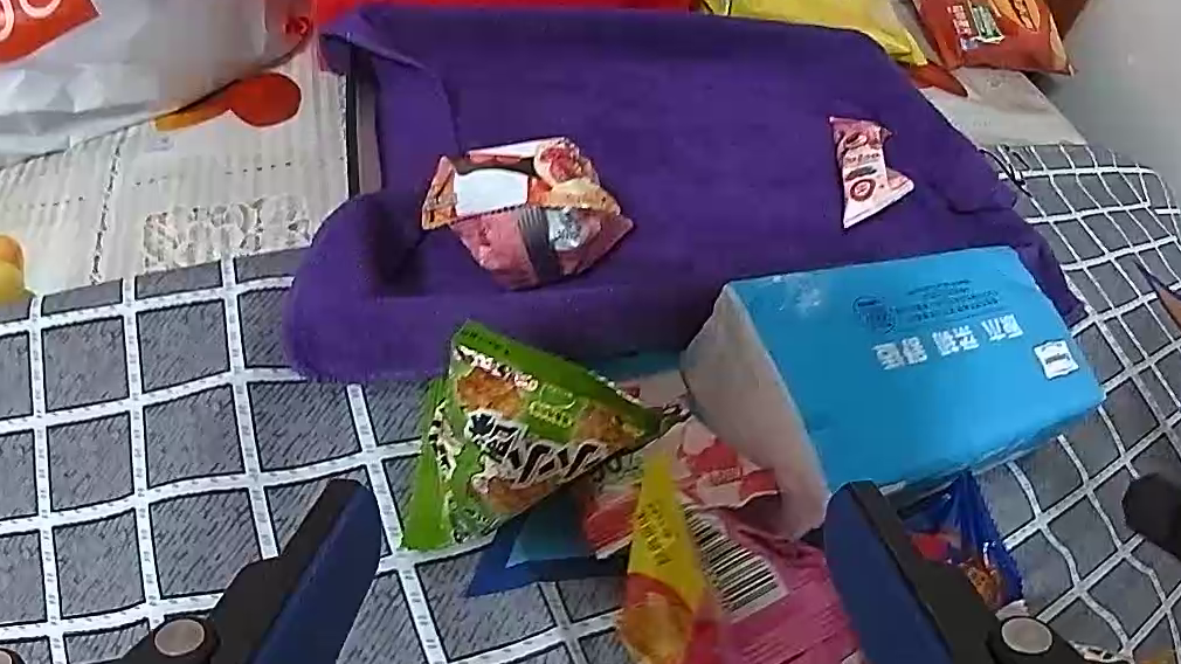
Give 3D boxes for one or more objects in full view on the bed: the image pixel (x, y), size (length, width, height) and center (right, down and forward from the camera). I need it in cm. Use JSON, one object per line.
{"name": "green snack bag", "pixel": [509, 423], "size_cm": [6.9, 3.9, 6.6], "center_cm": [-1.9, 4.0, 20.8]}

